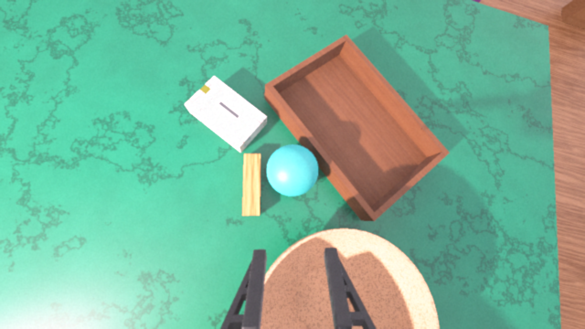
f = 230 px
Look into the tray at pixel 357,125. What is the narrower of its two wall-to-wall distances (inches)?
5 inches
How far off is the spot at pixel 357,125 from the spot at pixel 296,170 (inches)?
5 inches
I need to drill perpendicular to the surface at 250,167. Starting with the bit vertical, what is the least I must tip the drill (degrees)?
0 deg
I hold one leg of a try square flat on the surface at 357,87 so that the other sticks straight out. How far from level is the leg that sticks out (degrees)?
90 deg
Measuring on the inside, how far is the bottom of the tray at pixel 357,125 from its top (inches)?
1 inch
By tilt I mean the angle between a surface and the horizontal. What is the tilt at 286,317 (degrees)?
40 deg
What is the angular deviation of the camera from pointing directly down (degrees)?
15 deg
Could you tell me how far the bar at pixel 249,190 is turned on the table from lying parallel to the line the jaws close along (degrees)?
90 deg
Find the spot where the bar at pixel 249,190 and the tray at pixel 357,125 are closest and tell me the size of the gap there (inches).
2 inches
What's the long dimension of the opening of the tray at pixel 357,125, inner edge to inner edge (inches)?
7 inches
